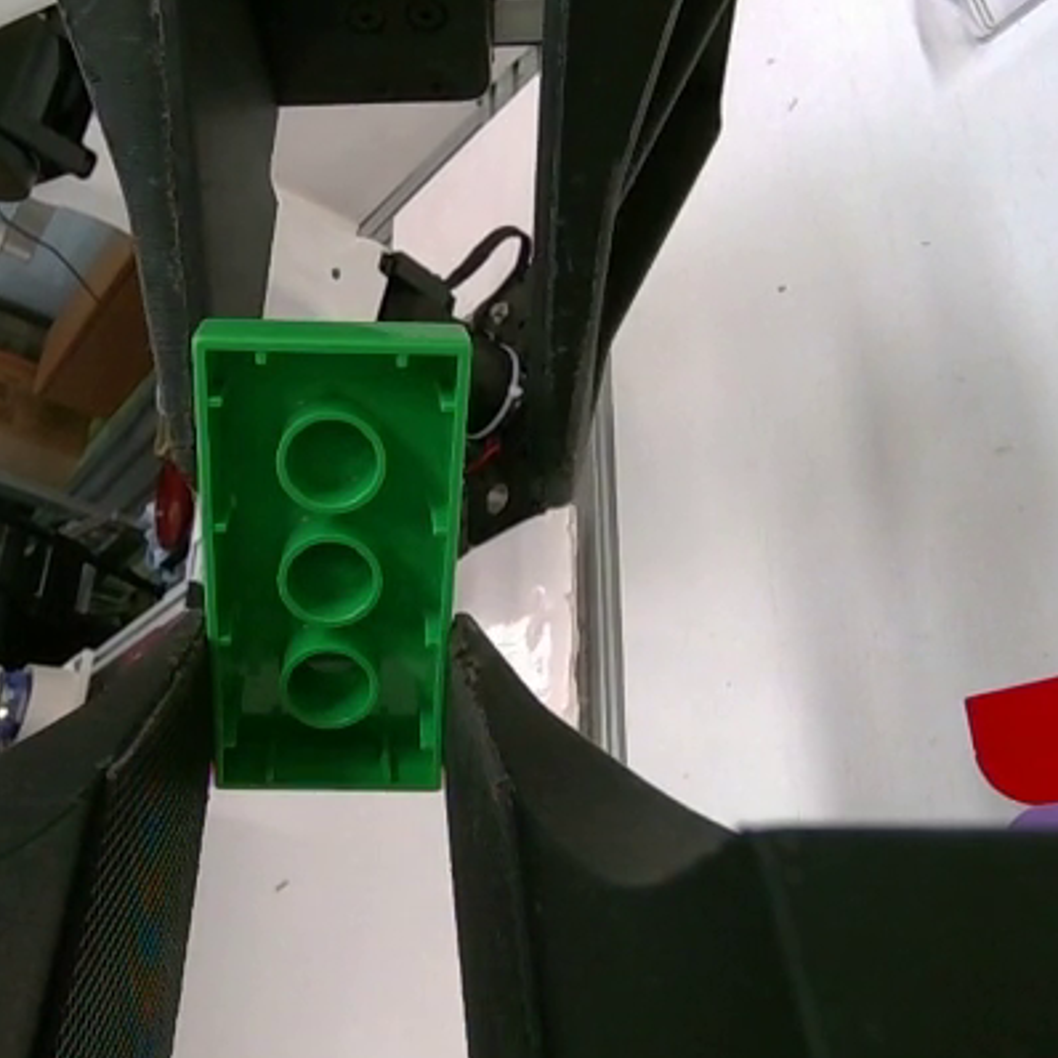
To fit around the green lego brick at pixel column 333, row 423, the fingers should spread 3.1 centimetres.
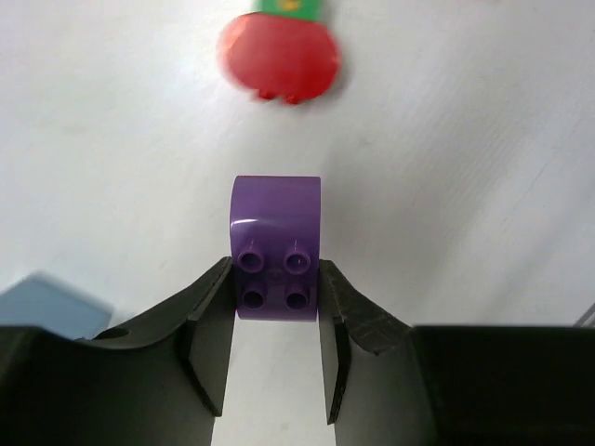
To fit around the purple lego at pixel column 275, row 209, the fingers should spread 3.1 centimetres.
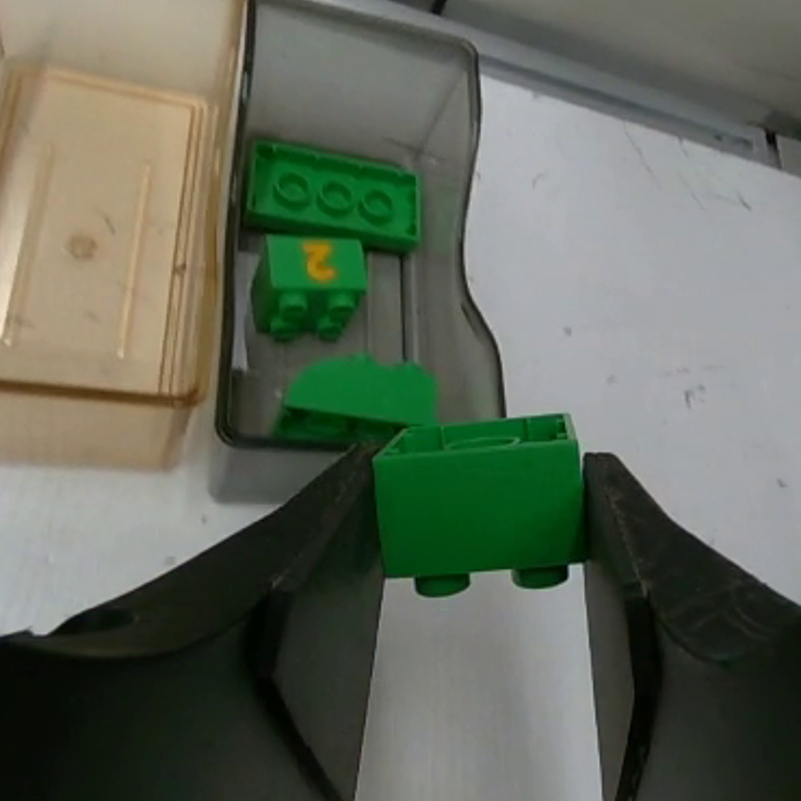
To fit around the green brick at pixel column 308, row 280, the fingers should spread 3.8 centimetres.
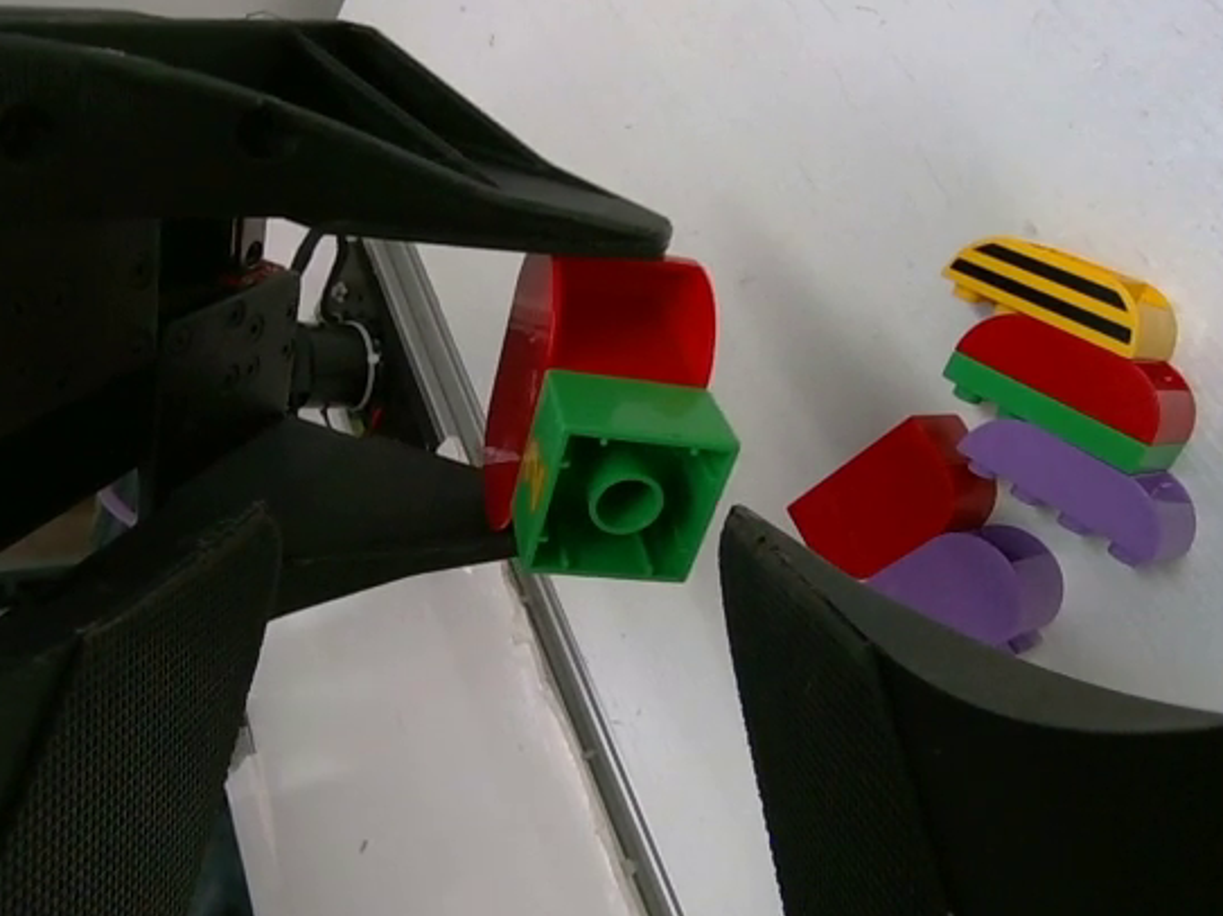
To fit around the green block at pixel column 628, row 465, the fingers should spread 3.5 centimetres.
